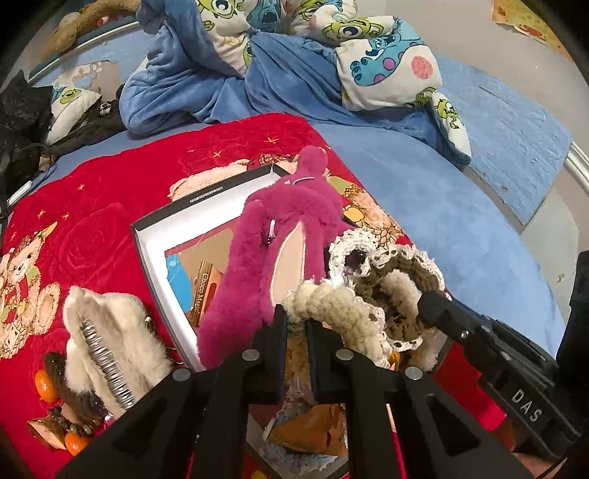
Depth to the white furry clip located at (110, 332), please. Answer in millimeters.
Roughly 120 mm.
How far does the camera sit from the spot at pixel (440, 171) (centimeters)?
About 48.0 cm from the camera.
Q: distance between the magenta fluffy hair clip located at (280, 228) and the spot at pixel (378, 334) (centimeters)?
About 11.6 cm, straight-line.
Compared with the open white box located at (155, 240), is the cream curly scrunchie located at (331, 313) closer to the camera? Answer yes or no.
Yes.
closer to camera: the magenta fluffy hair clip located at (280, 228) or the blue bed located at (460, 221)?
That would be the magenta fluffy hair clip.
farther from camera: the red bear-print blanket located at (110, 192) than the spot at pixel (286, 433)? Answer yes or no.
Yes.
